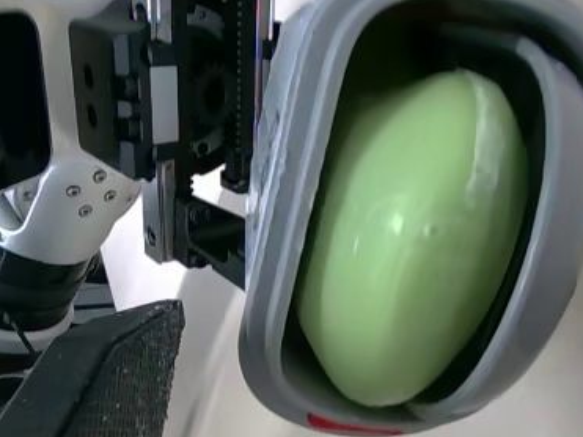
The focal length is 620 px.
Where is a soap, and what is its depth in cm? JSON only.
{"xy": [412, 235], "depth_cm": 7.0}
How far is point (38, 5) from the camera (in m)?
0.15
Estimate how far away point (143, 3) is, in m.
0.15
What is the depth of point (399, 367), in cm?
7.8
